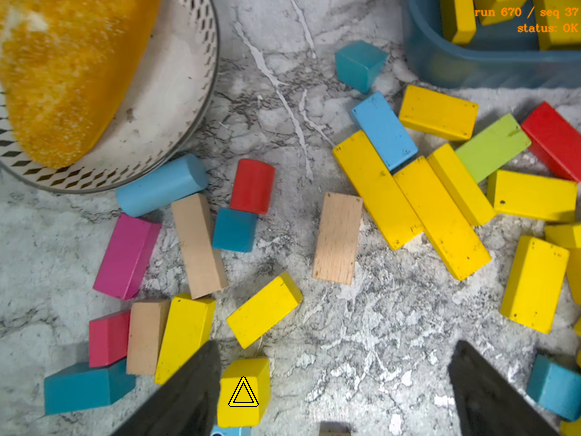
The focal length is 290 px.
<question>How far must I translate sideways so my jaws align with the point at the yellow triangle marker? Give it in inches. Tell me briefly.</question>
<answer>About 2.4 in to the left, I think.</answer>
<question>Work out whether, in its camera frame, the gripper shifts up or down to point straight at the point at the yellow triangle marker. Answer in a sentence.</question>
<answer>The gripper should go down.</answer>
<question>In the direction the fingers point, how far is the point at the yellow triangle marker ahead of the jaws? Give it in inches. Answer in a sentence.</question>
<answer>That'd be 2.1 in.</answer>
